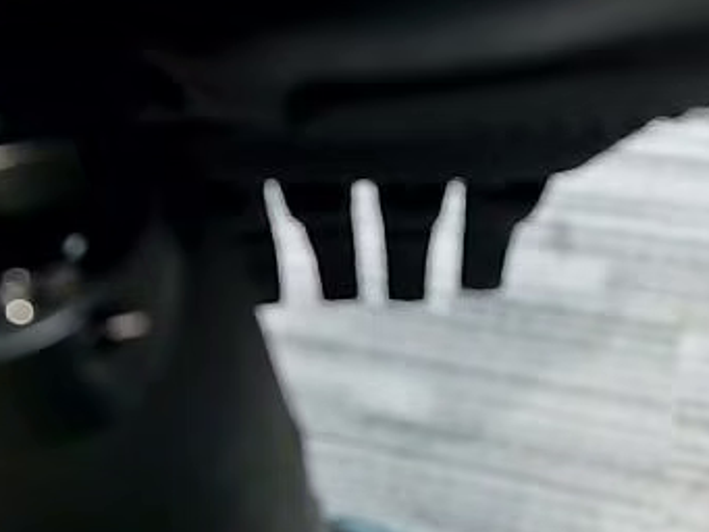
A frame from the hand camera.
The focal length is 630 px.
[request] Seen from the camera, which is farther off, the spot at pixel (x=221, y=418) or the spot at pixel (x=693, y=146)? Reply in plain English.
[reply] The spot at pixel (x=693, y=146) is the more distant one.
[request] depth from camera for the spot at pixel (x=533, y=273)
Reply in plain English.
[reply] 56.8 centimetres.
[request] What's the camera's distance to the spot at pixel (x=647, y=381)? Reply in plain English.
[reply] Roughly 51.5 centimetres from the viewpoint.
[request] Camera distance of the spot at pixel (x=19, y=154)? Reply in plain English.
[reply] Depth: 6.9 centimetres.
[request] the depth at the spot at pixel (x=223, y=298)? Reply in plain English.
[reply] I'd say 8.8 centimetres.
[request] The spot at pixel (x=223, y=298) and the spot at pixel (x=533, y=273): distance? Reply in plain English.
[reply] Approximately 51.4 centimetres.
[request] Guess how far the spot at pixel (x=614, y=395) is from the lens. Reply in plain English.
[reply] The spot at pixel (x=614, y=395) sits about 51.7 centimetres away.
